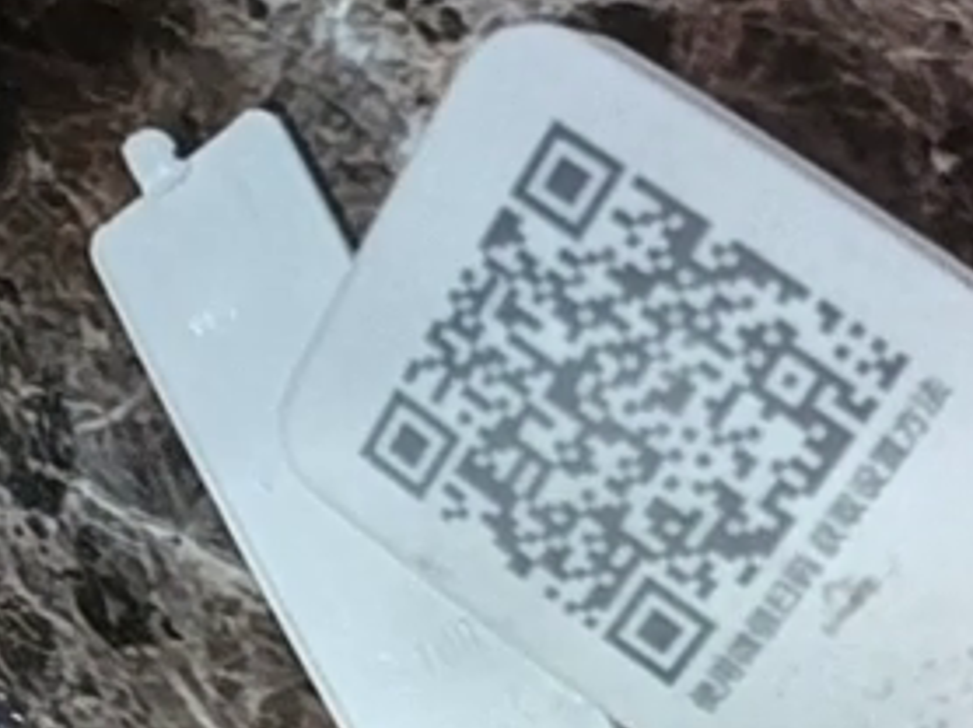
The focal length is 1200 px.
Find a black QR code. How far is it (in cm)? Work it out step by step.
Position in the image: (631, 400)
Edge pixels: (453, 293), (797, 522)
Span in the image = √((797 - 453)² + (522 - 293)²) = 413 px
Real span ≈ 2.5 cm
Depth = focal length × real span / span in the image = 1200 × 2.5 / 413 = 7.3 cm
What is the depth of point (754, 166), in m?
0.067
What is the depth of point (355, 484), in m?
0.077
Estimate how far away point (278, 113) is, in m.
0.100
